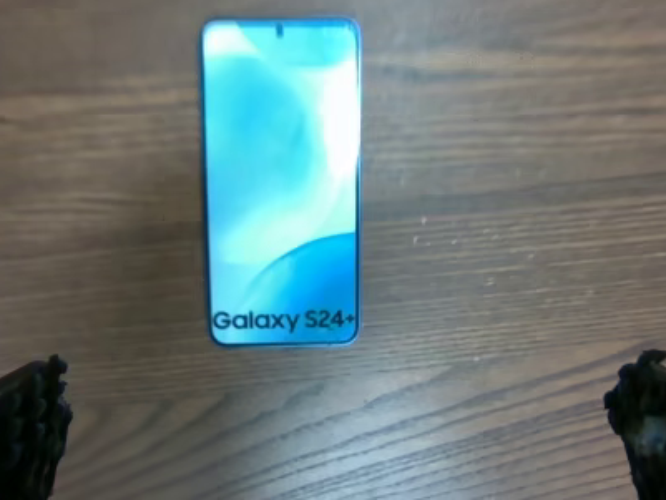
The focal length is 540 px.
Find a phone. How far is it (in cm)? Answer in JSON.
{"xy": [281, 62], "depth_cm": 25.5}
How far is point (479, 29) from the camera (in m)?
0.264
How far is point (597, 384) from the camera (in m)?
0.291
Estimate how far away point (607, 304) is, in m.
0.286
